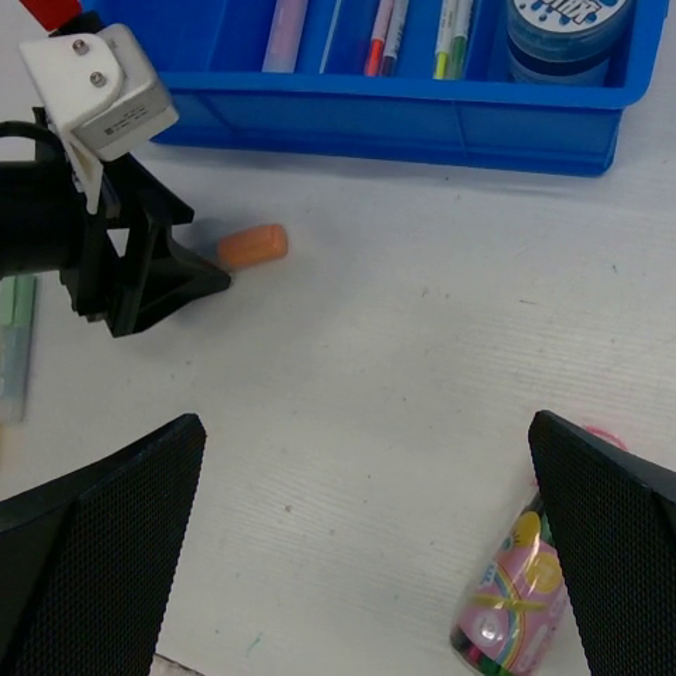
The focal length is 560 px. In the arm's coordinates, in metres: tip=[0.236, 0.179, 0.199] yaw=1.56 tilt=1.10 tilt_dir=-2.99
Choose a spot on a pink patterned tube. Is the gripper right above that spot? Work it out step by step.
Pink patterned tube: pixel (514, 606)
Spot straight below the gripper: (462, 436)
Error right in the picture ≈ 0.029 m
Error up in the picture ≈ -0.082 m
Picture right, in the arm's axes = (cos(yaw), sin(yaw)) = (cos(1.56), sin(1.56)) = (0.011, 1.000)
Picture up, in the arm's axes = (-sin(yaw), cos(yaw)) = (-1.000, 0.011)
Move = error right × picture right + error up × picture up = 0.029 × (0.011, 1.000) + (-0.082) × (-1.000, 0.011) = (0.082, 0.028) m
Goal = tip + move = (0.236, 0.179) + (0.082, 0.028) = (0.318, 0.207) m
Length of the move = √(0.082² + 0.028²) = 0.087 m
Lined up (within 0.02 m)? 0.087 ≥ 0.02, so no
